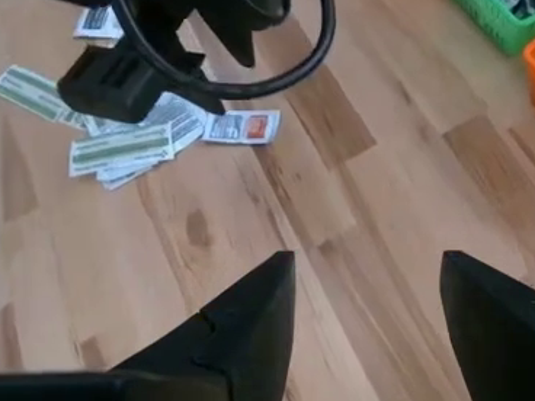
Query: the move, not forward, that aims the claw at the green basket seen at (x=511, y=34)? I need it in centimeters. Answer in a sentence.
Result: Shift it 12.1 cm right and 4.1 cm up.
Query: Along the approach vector, what's the offset from the TCP to the green basket? I need it in centimeters. Tell me briefly.
Result: Estimated 26.1 cm.
Query: Left or right: where is the green-and-white strip packet seen at (x=141, y=146) relative to the jaws? Tell me briefly.
Result: Going by the photo, left.
Query: how far in front of the tool tip is the green-and-white strip packet seen at (x=141, y=146), along the approach
I need it in centimeters. Tell me briefly.
Result: Around 28.1 cm forward.
